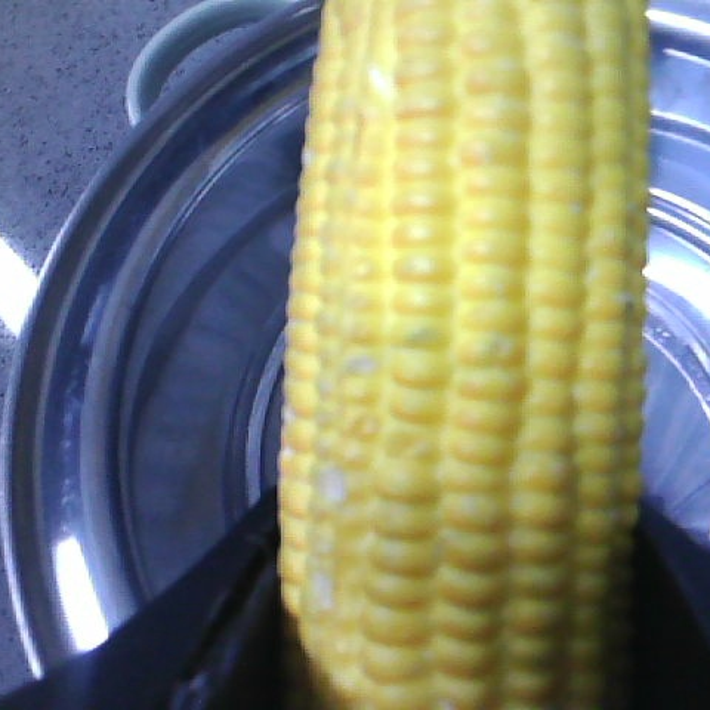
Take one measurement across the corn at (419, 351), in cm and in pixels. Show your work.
Actual size: about 4.4 cm
Opposite edges: (288, 349), (642, 357)
Apparent size = sqrt((642 - 288)^2 + (357 - 349)^2) = 354 px
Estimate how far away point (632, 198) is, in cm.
8.9
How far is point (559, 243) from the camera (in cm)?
8.3
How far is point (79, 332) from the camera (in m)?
0.176
